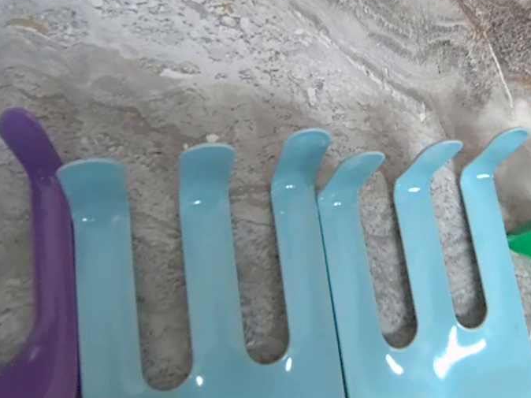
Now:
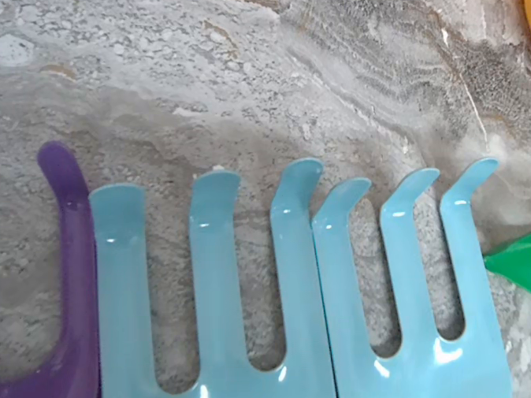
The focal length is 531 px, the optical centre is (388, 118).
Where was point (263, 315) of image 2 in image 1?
[263, 301]
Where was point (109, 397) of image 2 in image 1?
[94, 395]
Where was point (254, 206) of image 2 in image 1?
[252, 180]
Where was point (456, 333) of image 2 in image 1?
[476, 320]
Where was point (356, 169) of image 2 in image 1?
[367, 139]
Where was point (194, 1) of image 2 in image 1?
out of view
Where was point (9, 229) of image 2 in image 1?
out of view
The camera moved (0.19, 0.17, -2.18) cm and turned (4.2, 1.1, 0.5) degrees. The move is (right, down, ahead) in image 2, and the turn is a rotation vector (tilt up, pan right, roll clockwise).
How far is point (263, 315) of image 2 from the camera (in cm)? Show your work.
In image 1: (263, 301)
Lens distortion: small, but non-square pixels can throw off triangulation
Depth by eye ≈ 16.9 cm
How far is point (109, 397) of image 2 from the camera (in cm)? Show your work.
In image 1: (94, 395)
Lens distortion: small, but non-square pixels can throw off triangulation
Depth by eye ≈ 14.3 cm
